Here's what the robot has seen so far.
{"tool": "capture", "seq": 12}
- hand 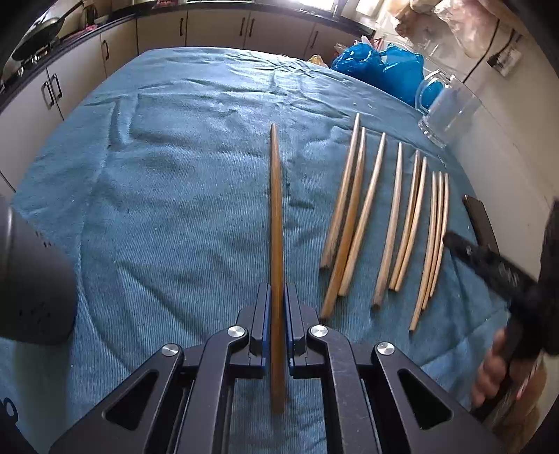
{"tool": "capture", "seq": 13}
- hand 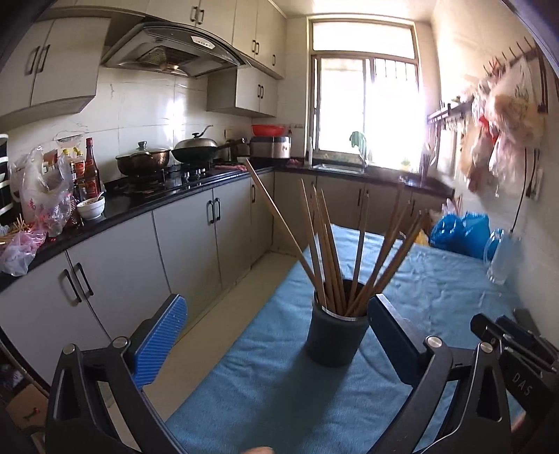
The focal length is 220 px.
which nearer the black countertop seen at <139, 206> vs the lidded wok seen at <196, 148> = black countertop
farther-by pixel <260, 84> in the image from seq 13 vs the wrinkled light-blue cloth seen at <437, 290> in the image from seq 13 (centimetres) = 122.6
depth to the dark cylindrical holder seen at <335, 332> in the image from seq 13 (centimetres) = 21.6
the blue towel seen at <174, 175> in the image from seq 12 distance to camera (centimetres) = 15.1
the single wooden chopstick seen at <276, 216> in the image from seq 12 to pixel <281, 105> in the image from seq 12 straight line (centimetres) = 15.8
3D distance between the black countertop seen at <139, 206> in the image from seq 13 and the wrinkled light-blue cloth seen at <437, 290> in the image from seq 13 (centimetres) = 96.7
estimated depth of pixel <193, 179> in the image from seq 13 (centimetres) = 108.0
